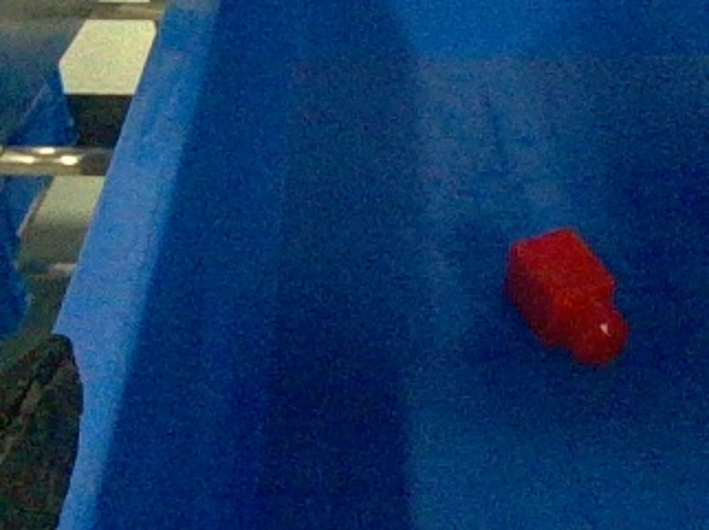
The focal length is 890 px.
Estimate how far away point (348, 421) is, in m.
0.360
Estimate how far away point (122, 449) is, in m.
0.164
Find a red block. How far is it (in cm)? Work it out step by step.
Position in the image: (562, 297)
Opposite edges: (528, 239), (610, 361)
Apparent size = sqrt((610 - 528)**2 + (361 - 239)**2) = 147 px
Physical size ~ 6.2 cm
Distance = focal length * physical size / apparent size = 890 * 6.2 / 147 = 37.5 cm
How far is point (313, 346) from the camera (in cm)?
39.1
